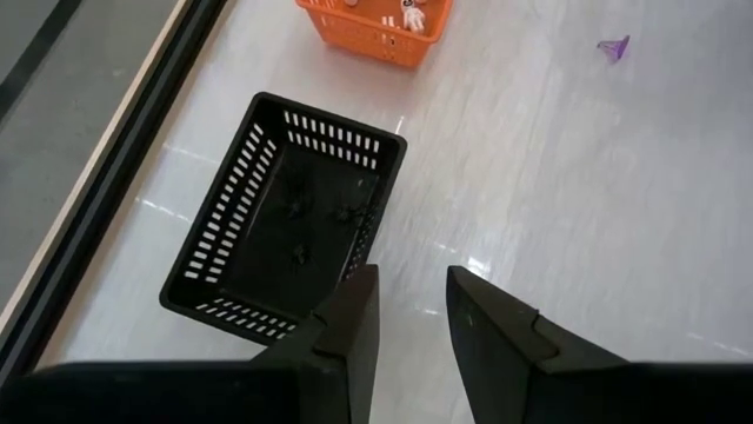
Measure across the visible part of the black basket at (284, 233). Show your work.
Actual size: about 15.4 cm
Edge pixels: (236, 333), (337, 116)
Size in the image = sqrt((337 - 236)^2 + (333 - 116)^2) = 239 px
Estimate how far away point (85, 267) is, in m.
0.286
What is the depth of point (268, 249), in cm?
28.9
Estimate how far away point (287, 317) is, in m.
0.277
